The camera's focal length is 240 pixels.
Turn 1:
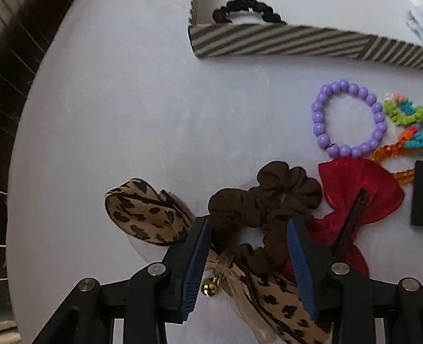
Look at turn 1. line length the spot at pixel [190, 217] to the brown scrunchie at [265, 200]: 5.1 cm.
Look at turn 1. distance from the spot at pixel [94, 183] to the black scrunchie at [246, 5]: 20.0 cm.
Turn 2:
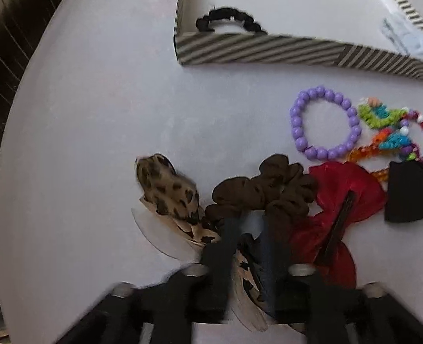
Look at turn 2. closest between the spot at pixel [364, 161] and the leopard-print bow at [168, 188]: The leopard-print bow at [168, 188].
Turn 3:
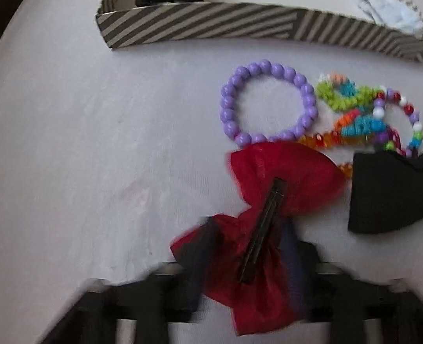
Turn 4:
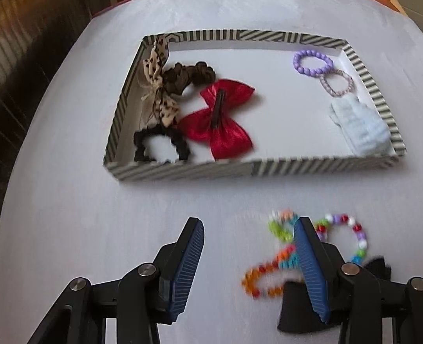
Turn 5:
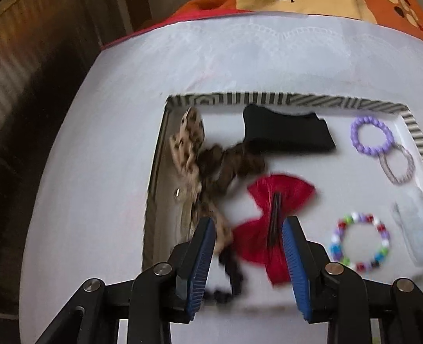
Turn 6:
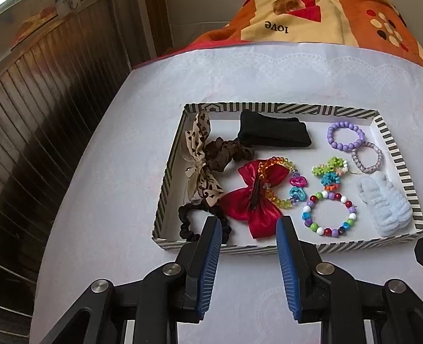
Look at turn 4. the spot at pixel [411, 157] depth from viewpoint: 24.3 cm.
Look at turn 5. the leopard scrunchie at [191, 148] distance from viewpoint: 23.6 cm.
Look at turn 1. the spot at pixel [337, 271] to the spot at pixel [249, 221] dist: 6.3 cm.
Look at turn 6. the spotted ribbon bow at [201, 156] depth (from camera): 32.7 cm.
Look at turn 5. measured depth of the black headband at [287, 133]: 24.0 cm.
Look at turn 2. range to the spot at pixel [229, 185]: 14.7 cm.
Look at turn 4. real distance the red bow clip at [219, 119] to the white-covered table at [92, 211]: 17.2 cm.
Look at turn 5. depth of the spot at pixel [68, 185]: 26.7 cm.
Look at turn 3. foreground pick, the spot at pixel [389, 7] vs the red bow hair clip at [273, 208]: The red bow hair clip at [273, 208].
